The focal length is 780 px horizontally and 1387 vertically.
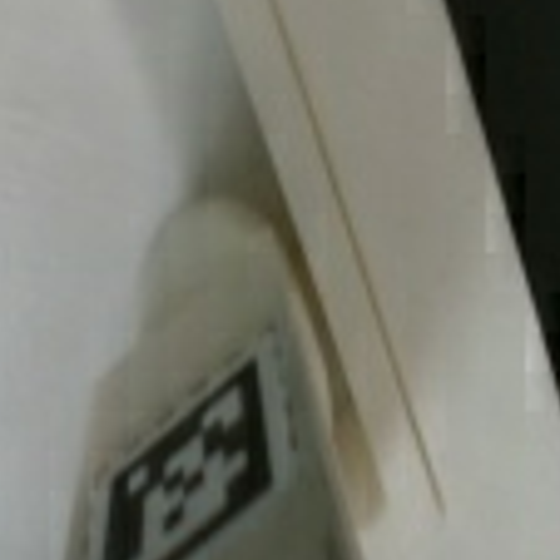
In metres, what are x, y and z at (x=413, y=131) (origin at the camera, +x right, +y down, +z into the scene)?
(0.020, -0.013, 0.121)

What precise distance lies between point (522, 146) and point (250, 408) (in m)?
0.08

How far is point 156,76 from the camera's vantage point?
140 mm

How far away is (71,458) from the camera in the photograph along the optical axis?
15.0 centimetres

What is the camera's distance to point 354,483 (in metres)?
0.13

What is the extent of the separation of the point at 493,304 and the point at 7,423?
0.09 metres

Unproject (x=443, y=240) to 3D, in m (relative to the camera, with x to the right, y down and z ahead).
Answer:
(0.025, -0.003, 0.124)

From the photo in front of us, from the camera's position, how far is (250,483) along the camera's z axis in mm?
82

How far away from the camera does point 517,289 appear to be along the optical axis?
0.418 feet

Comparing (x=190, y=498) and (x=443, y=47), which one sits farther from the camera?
(x=443, y=47)

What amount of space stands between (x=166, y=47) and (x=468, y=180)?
2.13 inches

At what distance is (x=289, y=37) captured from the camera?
0.12 meters

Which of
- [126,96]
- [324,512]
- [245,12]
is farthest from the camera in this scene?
[126,96]

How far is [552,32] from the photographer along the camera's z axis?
0.15 m

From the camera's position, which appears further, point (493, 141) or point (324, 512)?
point (493, 141)

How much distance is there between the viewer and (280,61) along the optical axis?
11.7cm

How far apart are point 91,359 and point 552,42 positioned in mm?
92

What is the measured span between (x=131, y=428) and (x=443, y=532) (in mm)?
56

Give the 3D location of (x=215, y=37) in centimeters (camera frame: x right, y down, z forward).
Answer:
(-1.2, -2.5, 14.1)

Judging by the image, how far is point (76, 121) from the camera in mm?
140

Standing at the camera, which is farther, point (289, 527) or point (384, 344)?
point (384, 344)

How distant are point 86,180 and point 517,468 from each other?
0.08 metres

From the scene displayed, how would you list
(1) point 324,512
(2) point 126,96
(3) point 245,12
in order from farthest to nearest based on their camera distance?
(2) point 126,96 > (3) point 245,12 > (1) point 324,512
